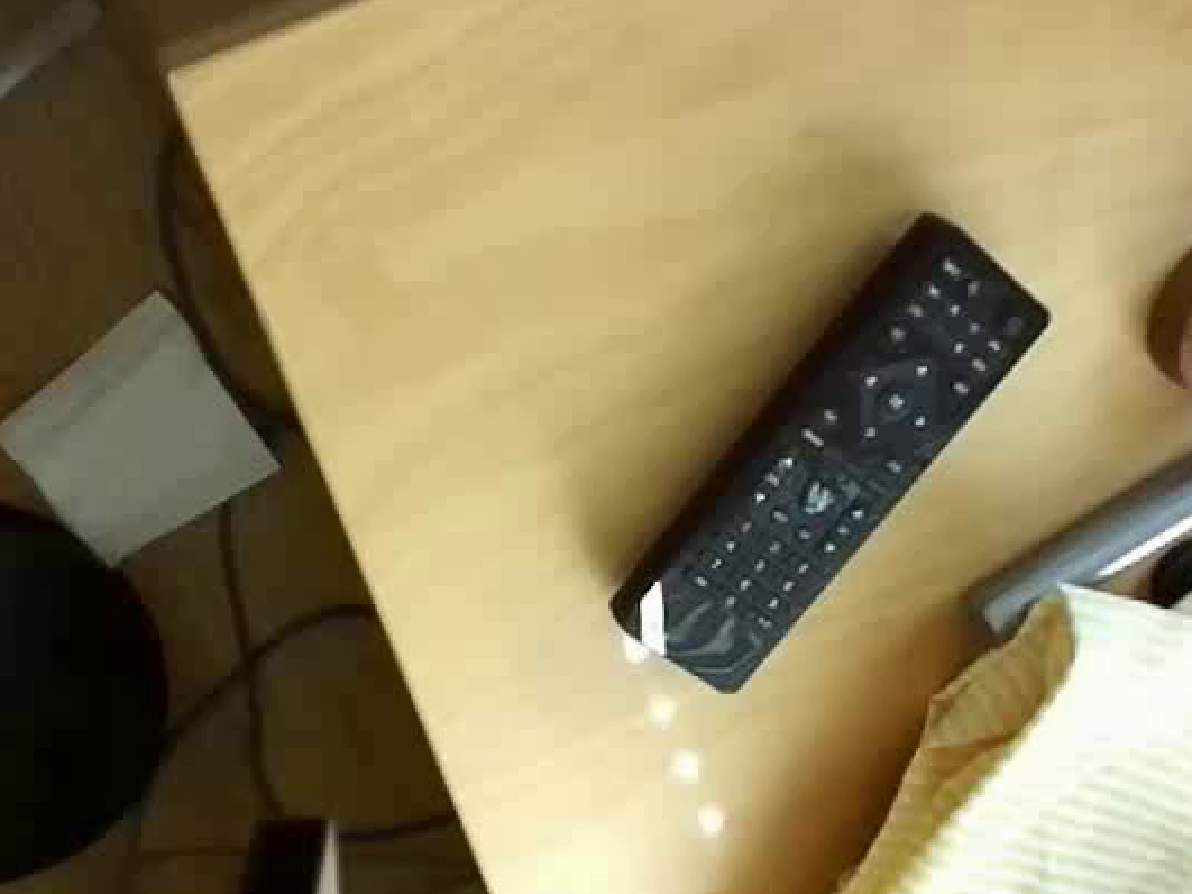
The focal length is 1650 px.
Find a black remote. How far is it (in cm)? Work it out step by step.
Pixel: (919, 351)
Edge pixels: (668, 657), (992, 261)
Apparent size = sqrt((992 - 668)^2 + (657 - 261)^2) = 512 px
Real size ≈ 15.9 cm
Distance from the camera = focal length * real size / apparent size = 1650 * 15.9 / 512 = 51.2 cm
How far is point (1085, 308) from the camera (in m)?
0.55
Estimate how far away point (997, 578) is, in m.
0.59
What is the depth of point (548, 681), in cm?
57.4
